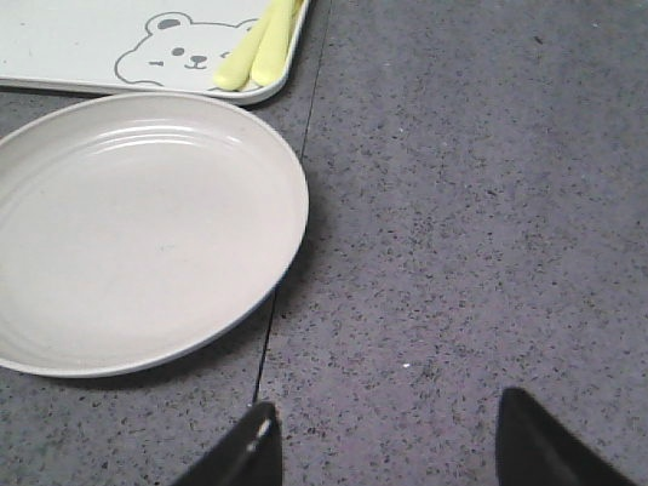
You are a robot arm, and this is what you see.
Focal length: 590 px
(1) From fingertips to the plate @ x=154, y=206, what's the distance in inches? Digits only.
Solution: 11.2
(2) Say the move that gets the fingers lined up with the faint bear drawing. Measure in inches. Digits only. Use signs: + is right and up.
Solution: -6.0, 2.8
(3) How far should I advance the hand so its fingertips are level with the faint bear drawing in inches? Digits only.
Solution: 15.0
